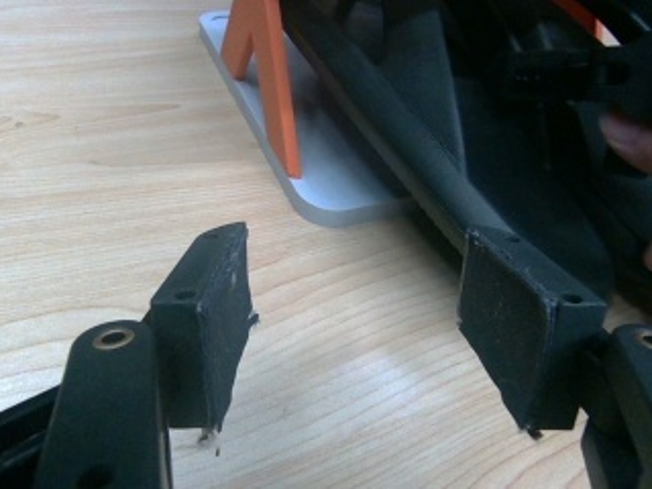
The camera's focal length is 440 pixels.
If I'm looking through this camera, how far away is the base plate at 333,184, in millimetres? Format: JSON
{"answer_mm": 243}

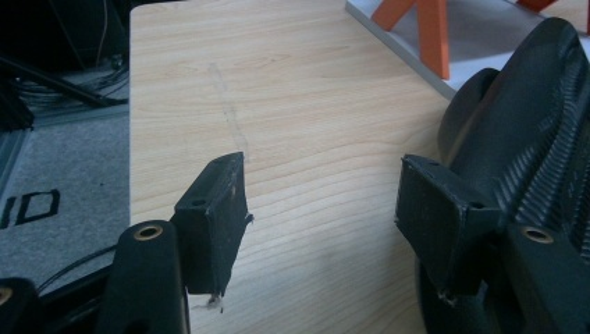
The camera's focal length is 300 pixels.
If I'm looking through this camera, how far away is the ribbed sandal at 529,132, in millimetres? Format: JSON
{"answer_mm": 148}

